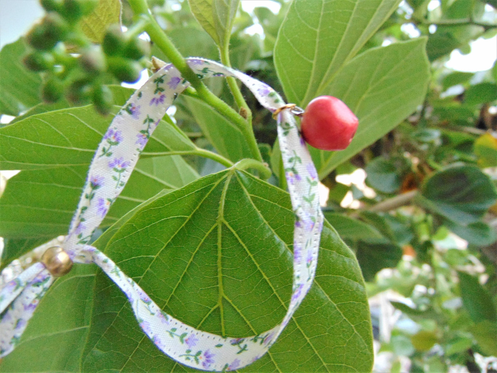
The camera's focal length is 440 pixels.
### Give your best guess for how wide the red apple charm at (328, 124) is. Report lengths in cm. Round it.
1 cm

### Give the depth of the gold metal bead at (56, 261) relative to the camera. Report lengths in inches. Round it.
4 in

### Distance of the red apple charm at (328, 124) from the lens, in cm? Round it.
9 cm

